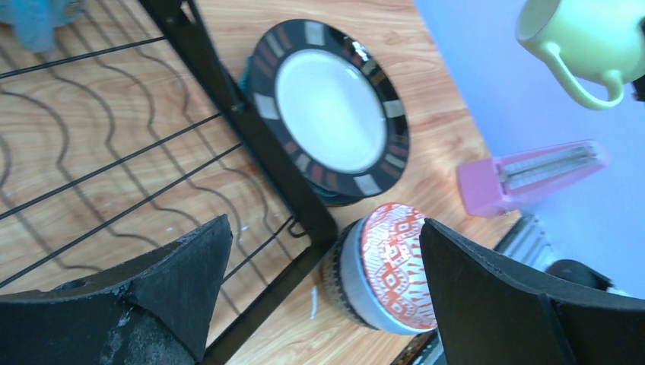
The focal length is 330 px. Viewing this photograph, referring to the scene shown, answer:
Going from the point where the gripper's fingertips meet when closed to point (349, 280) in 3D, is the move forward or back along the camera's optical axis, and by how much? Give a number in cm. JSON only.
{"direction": "forward", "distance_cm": 14.0}

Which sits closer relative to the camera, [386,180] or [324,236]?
[324,236]

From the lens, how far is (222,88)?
11.83 inches

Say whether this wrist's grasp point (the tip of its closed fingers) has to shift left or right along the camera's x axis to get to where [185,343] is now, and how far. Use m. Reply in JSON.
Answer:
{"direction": "left", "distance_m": 0.043}

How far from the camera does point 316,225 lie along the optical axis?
329 millimetres

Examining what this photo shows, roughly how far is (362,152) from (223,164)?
0.531 feet

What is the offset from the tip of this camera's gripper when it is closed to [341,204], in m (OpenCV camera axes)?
(0.016, 0.004, 0.227)

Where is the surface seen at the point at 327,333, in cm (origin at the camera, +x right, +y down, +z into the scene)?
(-0.1, 15.5, 34.4)

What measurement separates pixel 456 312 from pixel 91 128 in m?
0.308

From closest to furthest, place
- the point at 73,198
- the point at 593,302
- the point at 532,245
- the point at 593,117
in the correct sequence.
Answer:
the point at 593,302 < the point at 73,198 < the point at 593,117 < the point at 532,245

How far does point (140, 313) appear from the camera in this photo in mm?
76

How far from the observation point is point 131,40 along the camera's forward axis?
1.046 feet

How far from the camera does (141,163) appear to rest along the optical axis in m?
0.290

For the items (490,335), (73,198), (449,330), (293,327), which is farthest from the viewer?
(293,327)

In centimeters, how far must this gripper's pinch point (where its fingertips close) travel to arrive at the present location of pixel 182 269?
6.7

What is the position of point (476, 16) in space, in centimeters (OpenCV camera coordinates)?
(32.1, -36.7, 70.6)

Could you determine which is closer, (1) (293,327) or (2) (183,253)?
(2) (183,253)

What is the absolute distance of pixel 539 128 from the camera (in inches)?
27.09

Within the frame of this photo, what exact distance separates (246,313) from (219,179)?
0.130 meters

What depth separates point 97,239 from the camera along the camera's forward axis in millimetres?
254

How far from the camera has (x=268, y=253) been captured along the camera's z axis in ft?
1.091

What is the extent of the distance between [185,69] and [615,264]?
855 millimetres

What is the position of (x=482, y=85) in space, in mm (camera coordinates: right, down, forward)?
(349, -227, 740)

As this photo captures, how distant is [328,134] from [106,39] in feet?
0.774

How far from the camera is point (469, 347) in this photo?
98mm

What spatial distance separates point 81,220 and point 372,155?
0.967ft

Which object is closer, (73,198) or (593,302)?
(593,302)
